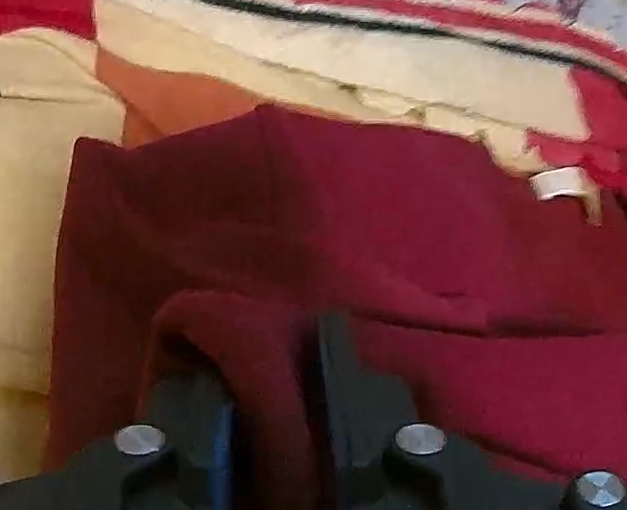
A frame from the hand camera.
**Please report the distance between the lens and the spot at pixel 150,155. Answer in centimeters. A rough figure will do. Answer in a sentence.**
Seen from the camera, the spot at pixel 150,155 lies at a depth of 18 cm.

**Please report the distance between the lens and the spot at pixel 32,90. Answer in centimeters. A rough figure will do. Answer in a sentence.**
Seen from the camera, the spot at pixel 32,90 lies at a depth of 20 cm.

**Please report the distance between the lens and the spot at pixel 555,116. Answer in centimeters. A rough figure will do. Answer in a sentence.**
Seen from the camera, the spot at pixel 555,116 lies at a depth of 31 cm.

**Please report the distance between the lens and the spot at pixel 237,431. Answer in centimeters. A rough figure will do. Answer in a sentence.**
Seen from the camera, the spot at pixel 237,431 lies at a depth of 9 cm.

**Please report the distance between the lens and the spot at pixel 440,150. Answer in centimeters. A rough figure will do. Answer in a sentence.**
Seen from the camera, the spot at pixel 440,150 lies at a depth of 23 cm.

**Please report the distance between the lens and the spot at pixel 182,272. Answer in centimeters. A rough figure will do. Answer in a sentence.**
Seen from the camera, the spot at pixel 182,272 lies at a depth of 15 cm.

